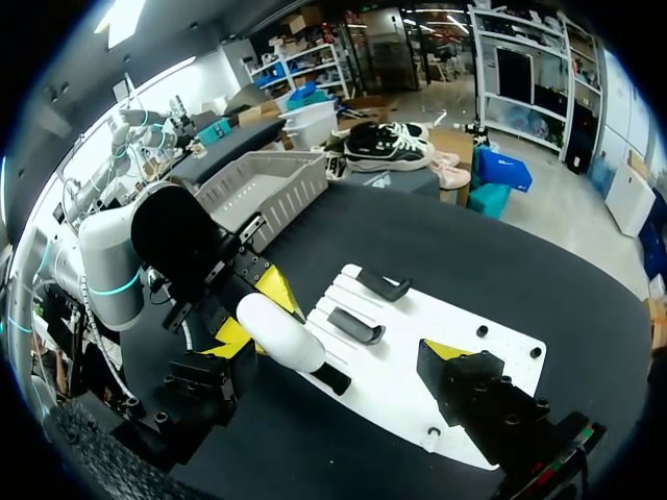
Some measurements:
Q1. What's the distance from my viewpoint to the point at (324, 414)?
A1. 8 in.

Q2. Guess how far the point at (263, 242) is from the lens.
A2. 15 in.

Q3. Find the distance between the point at (239, 235) and the camera.
A3. 7 in.

Q4. Is the point at (450, 121) more in the foreground than the point at (499, 260)?
A4. No.

Q5. Of the two, the point at (184, 151) and the point at (227, 125), which is closest to the camera?
A5. The point at (184, 151).

Q6. distance the point at (499, 260) and the point at (324, 414)
A6. 12 in.

Q7. Could you work out the distance between the point at (239, 235) and the point at (227, 125)?
A7. 79 in.

